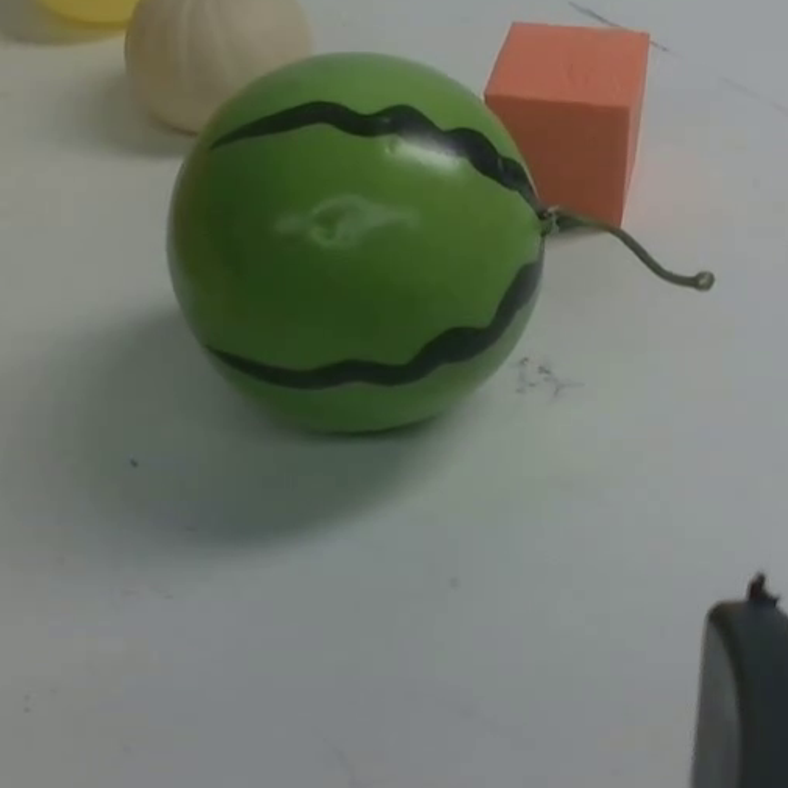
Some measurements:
Printed on a clear overhead transparency and flipped over, which side of the orange block at [562, 94] would the green ball show up on, right or left?
Right.
To shift a zoomed-in viewing window from the green ball over to the orange block at [562, 94], would the window move right or left?
Right.
